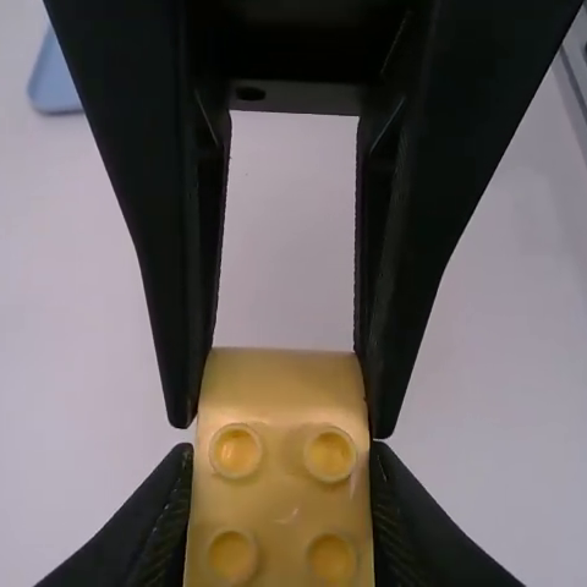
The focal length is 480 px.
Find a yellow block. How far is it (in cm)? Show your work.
Position in the image: (280, 519)
Opposite edges: (195, 468), (367, 468)
Size in the image = 367 - 195 = 172 px
Real size ≈ 3.0 cm
Depth = focal length * real size / size in the image = 480 * 3.0 / 172 = 8.4 cm
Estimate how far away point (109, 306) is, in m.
0.388
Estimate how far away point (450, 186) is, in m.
0.069
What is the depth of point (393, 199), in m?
0.074
